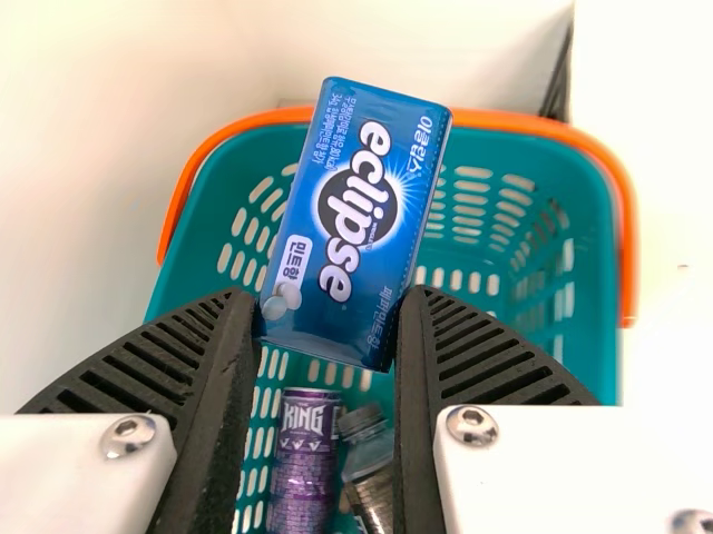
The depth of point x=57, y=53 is 272 mm.
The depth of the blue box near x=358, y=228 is 117 mm.
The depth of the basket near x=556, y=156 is 266 mm.
